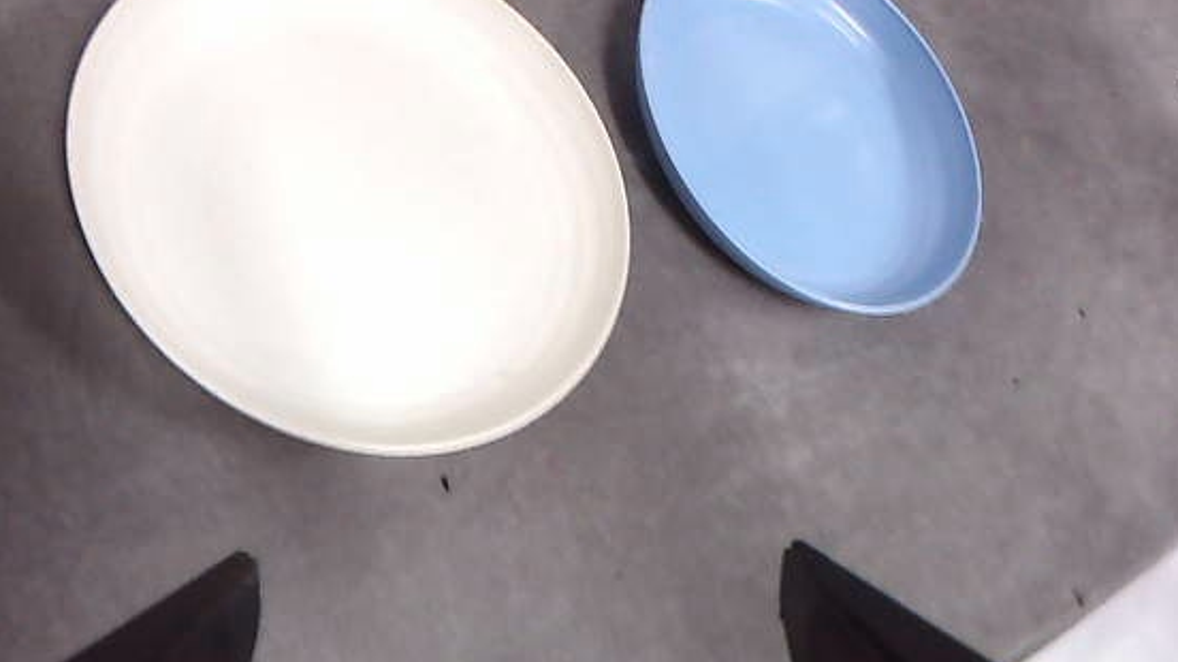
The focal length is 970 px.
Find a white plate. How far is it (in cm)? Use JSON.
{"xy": [348, 193], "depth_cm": 36.0}
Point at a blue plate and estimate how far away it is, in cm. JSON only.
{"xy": [803, 116], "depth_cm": 48.3}
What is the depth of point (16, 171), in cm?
31.3
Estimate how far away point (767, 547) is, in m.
0.393
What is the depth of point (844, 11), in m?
0.507
